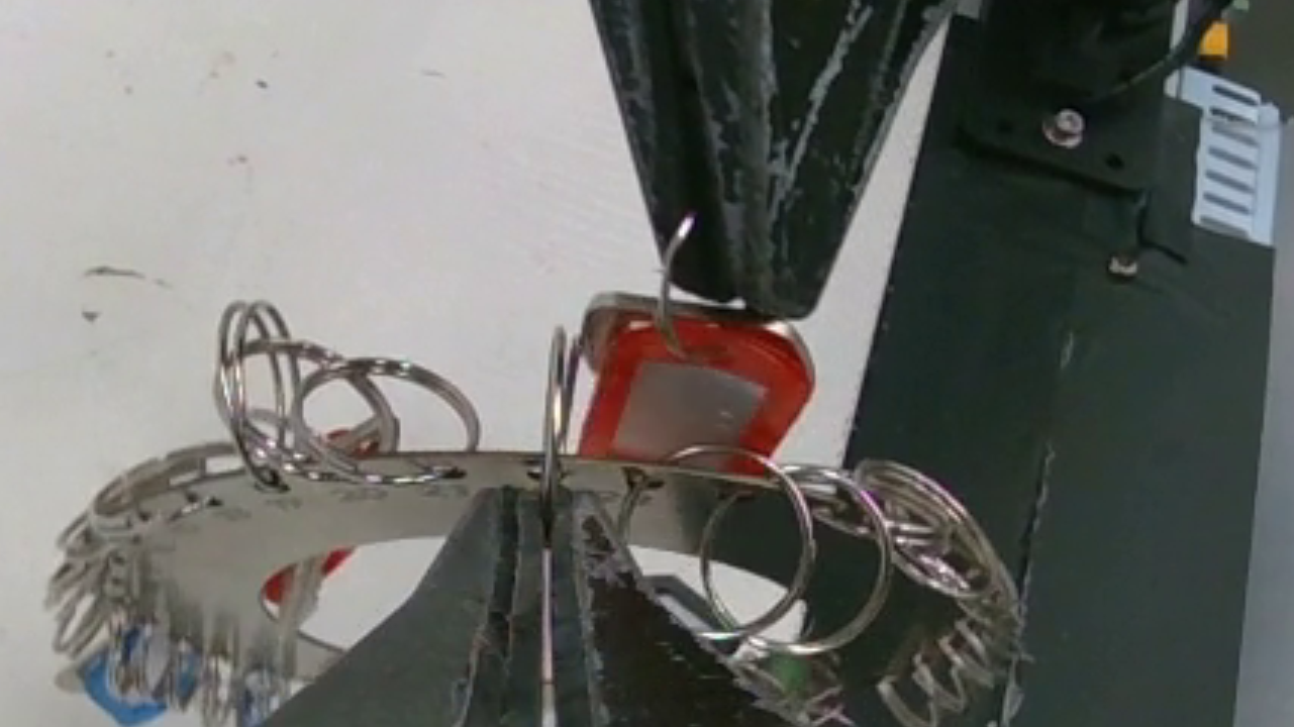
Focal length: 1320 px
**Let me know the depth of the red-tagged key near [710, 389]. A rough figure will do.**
Roughly 14 cm.

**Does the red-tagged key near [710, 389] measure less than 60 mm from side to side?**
Yes.

